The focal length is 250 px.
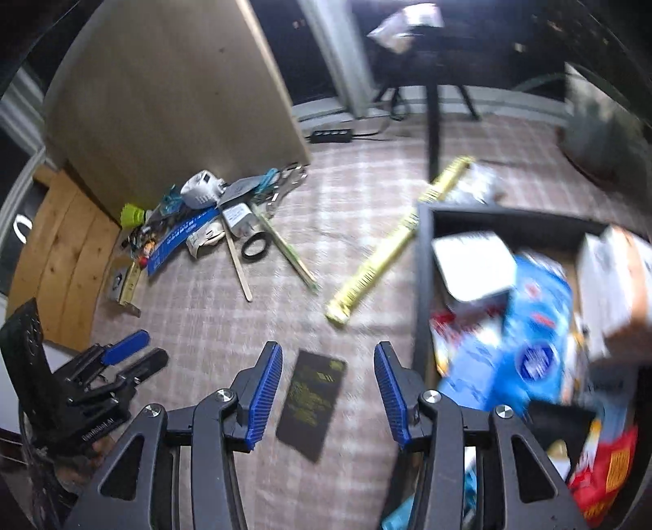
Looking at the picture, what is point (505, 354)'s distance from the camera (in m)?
0.126

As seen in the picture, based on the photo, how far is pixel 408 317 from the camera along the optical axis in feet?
0.655

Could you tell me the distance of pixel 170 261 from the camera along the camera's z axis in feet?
1.121

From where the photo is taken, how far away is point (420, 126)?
0.943 ft

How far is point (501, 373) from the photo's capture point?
0.404 feet

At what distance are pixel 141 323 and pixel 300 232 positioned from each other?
0.294m

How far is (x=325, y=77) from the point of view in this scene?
1.006ft

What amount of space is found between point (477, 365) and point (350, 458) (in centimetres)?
12.4

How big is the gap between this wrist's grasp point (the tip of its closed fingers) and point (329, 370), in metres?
0.087

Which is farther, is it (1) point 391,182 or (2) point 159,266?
(2) point 159,266

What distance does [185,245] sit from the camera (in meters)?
0.341

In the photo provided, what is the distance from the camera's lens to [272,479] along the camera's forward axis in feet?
0.578

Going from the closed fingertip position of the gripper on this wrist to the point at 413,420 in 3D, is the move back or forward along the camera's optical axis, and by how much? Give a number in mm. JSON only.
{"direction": "back", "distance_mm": 62}

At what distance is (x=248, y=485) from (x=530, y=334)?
0.904ft

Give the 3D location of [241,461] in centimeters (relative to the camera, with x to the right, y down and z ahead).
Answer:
(-8.3, 18.1, 19.1)

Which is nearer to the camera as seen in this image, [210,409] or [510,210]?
[210,409]

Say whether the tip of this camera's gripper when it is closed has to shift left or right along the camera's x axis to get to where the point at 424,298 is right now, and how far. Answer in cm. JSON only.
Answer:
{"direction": "right", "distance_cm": 6.5}

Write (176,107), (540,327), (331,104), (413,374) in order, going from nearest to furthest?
1. (413,374)
2. (540,327)
3. (176,107)
4. (331,104)

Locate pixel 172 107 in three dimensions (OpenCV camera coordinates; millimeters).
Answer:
(-222, -248, 251)

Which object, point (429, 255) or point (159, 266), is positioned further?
point (159, 266)

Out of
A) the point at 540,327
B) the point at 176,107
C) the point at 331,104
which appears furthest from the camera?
the point at 331,104

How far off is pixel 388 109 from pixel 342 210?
217 millimetres

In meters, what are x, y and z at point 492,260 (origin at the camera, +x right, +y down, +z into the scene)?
(0.124, -0.013, 0.158)

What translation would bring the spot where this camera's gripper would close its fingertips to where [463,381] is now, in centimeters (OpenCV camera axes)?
(8.7, 2.9, 0.5)

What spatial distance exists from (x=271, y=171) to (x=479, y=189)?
0.249 meters

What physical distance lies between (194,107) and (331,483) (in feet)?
1.515

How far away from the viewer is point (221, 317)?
0.264 metres
